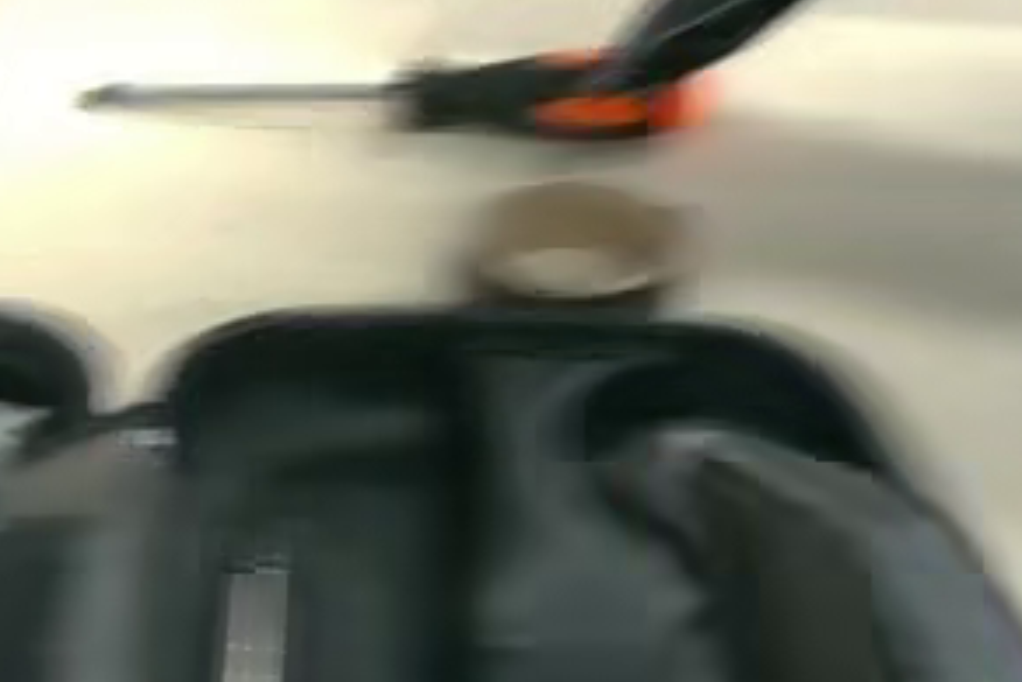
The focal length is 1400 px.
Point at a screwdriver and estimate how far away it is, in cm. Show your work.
Pixel: (516, 99)
Endpoints: (82, 96), (701, 96)
Size in pixels = 701 − 82 = 619 px
Real size ≈ 18.2 cm
Distance from the camera = focal length × real size / size in pixels = 1400 × 18.2 / 619 = 41.2 cm
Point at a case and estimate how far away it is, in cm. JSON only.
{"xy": [617, 536], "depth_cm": 24.4}
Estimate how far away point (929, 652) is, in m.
0.067
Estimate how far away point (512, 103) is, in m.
0.392
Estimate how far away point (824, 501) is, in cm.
8.1
